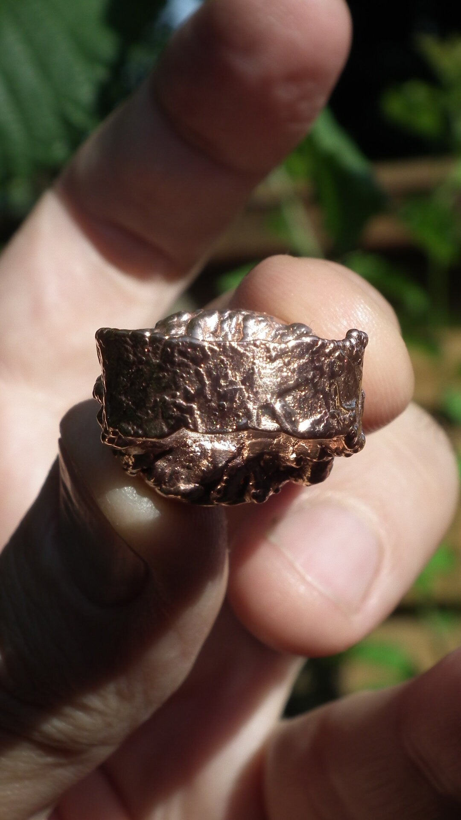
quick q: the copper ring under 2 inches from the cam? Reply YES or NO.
NO.
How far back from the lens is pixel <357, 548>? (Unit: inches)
4.7 inches.
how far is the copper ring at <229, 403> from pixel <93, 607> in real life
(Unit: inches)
1.0 inches.
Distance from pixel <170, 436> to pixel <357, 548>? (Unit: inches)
1.7 inches.
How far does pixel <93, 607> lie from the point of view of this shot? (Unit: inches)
3.7 inches.
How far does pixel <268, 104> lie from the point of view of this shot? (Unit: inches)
4.8 inches.
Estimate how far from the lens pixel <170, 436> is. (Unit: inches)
3.4 inches.
